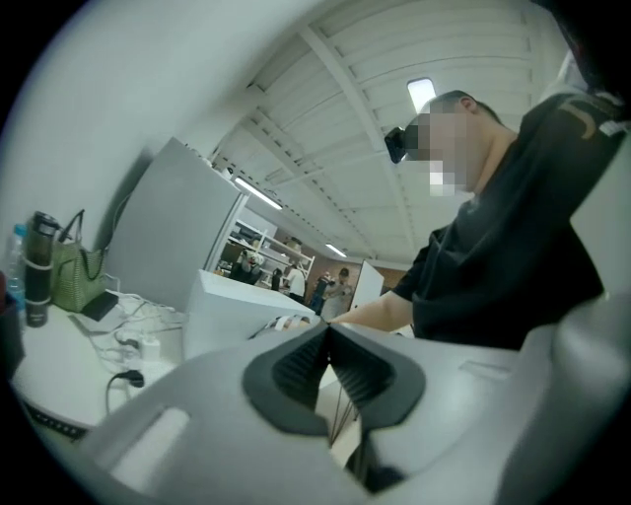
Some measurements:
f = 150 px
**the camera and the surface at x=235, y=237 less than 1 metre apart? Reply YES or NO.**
NO.

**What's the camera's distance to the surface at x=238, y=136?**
Approx. 199.5 centimetres.

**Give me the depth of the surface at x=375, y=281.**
Approx. 255.5 centimetres.

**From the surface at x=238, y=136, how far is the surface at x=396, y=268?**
Approx. 525.5 centimetres.

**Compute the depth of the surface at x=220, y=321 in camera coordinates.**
Approx. 36.9 centimetres.

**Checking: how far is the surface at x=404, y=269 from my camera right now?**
Approx. 428.5 centimetres.

